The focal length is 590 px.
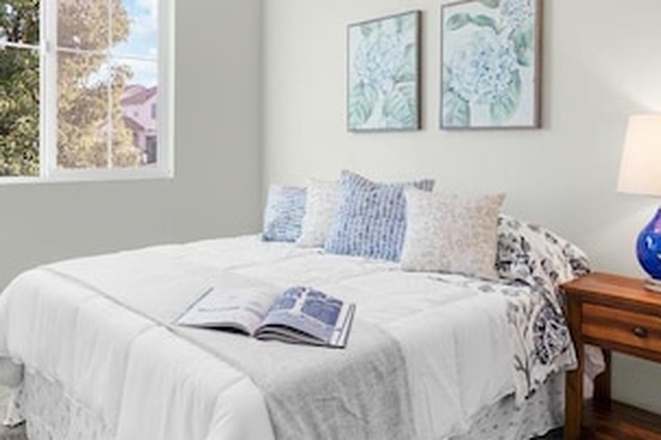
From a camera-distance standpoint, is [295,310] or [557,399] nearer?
[295,310]

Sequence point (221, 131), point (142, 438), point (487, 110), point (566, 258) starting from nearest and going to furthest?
1. point (142, 438)
2. point (566, 258)
3. point (487, 110)
4. point (221, 131)

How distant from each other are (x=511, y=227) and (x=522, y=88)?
2.47 ft

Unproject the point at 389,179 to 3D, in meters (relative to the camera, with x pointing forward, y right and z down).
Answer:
(3.51, 0.33, -0.26)

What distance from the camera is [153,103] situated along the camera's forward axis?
3.67m

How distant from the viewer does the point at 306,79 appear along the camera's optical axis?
12.8ft

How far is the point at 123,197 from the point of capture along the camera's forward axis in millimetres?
3498

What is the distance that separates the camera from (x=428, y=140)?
3306 millimetres

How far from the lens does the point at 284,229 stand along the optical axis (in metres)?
3.15

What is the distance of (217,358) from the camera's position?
155 cm

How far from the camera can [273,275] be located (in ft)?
7.89

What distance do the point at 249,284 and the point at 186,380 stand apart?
0.67 meters

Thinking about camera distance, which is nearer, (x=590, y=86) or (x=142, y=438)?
(x=142, y=438)

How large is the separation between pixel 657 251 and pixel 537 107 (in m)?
0.86

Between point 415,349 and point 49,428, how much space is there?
1.38 meters

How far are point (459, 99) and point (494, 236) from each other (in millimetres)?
931

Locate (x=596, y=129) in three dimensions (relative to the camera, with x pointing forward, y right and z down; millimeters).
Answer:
(2704, 1158, -417)

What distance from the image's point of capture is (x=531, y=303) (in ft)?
7.61

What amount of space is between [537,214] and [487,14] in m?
1.02

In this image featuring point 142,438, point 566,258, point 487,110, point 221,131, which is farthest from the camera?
point 221,131

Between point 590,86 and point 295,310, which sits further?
point 590,86

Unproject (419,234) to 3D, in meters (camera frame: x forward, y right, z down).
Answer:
(2.58, 0.36, 0.05)

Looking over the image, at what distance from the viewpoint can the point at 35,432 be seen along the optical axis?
224 cm
